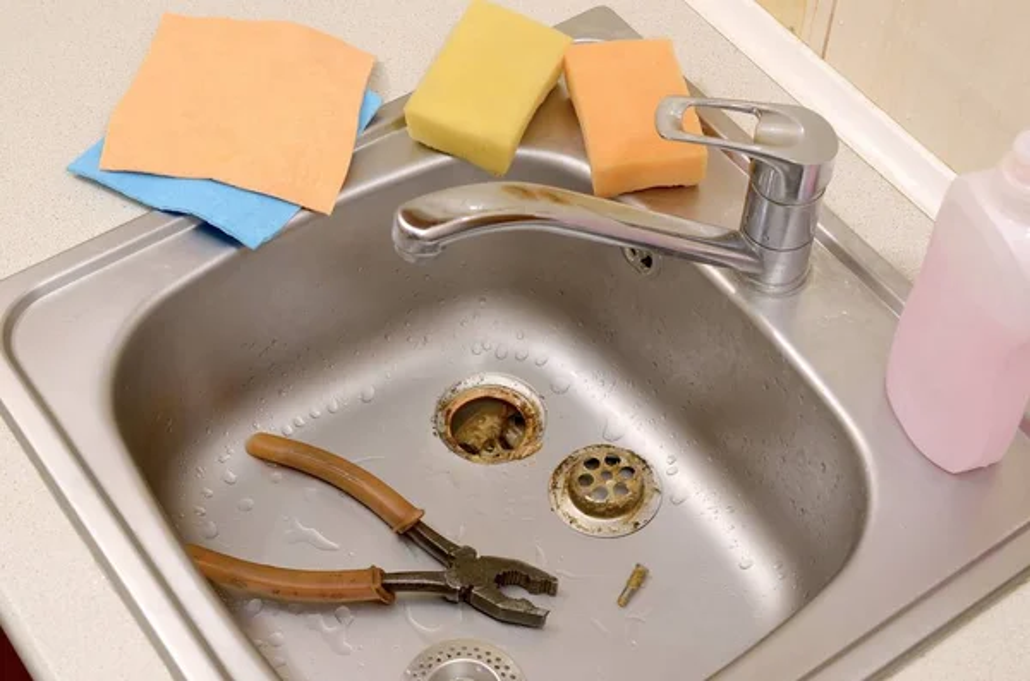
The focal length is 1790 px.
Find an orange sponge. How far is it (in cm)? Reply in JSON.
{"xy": [630, 115], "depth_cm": 102.5}
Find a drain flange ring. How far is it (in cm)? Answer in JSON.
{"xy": [491, 419], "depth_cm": 112.0}
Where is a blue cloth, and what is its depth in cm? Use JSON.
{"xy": [210, 192], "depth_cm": 102.2}
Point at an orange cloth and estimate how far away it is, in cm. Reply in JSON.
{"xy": [244, 107], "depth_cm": 105.4}
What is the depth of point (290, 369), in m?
1.098
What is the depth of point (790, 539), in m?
1.016
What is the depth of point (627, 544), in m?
1.045
